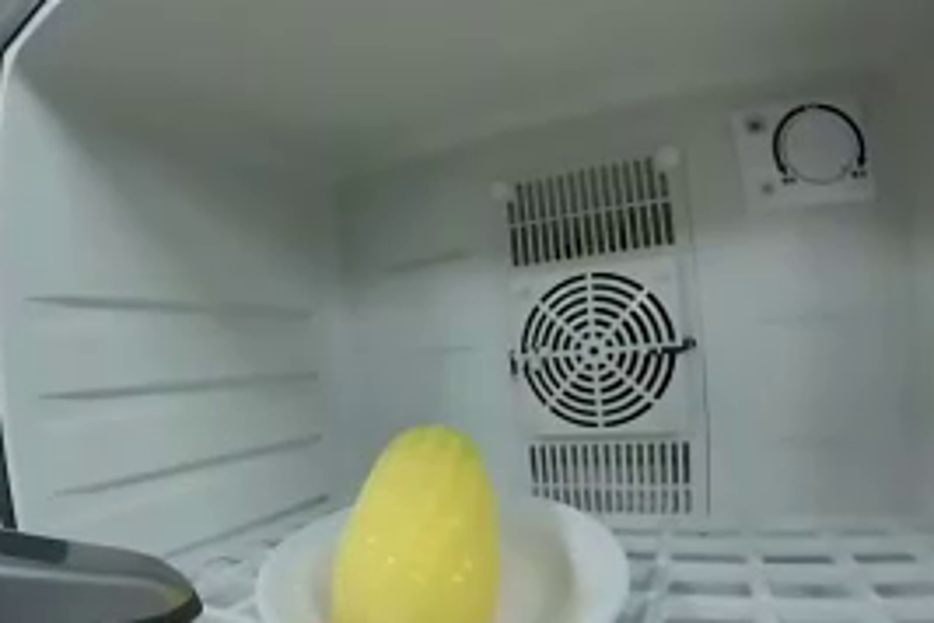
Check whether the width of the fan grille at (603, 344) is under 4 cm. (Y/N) N
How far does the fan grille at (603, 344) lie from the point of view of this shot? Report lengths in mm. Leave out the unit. 267
